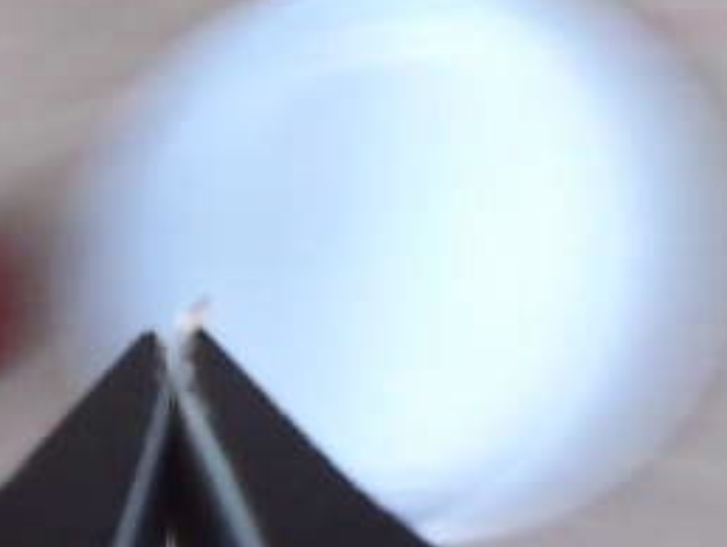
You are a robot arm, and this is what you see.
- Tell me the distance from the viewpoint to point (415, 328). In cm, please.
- Approx. 43.0 centimetres
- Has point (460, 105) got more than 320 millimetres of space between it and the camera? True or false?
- True
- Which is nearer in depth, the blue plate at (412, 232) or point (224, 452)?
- Point (224, 452)
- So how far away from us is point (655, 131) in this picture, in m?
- Approx. 0.421 metres
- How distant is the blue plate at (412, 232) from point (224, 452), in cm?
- Approx. 34.0 centimetres
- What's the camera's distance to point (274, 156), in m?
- Approx. 0.468 metres
